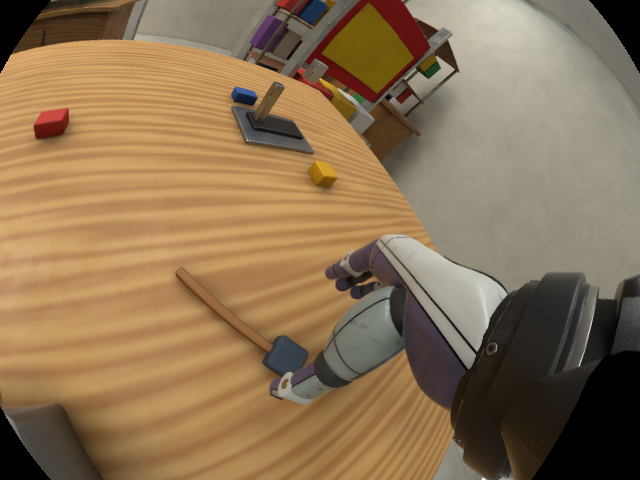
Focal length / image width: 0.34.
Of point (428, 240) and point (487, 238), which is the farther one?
point (487, 238)

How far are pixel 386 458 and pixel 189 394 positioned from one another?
0.836 feet

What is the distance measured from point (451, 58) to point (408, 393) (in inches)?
103.57

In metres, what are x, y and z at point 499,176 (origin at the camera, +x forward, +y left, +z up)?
(1.770, -2.003, 0.708)

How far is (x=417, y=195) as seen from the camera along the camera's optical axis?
8.238ft

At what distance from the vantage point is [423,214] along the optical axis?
98.26 inches

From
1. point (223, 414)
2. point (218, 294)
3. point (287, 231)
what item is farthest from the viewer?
point (287, 231)

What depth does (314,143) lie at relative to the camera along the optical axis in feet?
1.559

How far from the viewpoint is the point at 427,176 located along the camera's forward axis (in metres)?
2.378

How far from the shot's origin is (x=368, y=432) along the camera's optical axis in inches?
7.28

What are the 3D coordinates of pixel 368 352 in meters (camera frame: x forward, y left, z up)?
(0.076, -0.019, -0.044)

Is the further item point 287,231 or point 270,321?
point 287,231

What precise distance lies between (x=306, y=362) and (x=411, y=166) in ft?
9.159

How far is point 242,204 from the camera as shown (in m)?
0.256

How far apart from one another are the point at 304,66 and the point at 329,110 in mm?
1908

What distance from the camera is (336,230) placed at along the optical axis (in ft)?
1.140

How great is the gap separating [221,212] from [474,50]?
3.394 m

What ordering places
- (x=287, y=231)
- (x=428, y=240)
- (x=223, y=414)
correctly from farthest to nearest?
(x=428, y=240) > (x=287, y=231) > (x=223, y=414)

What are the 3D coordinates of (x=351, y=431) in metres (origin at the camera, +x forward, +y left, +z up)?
(0.176, -0.036, -0.216)

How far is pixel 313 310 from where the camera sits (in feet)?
0.791

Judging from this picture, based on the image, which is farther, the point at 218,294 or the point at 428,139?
the point at 428,139

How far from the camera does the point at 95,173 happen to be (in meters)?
0.139

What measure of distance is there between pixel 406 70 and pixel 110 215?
196.7cm
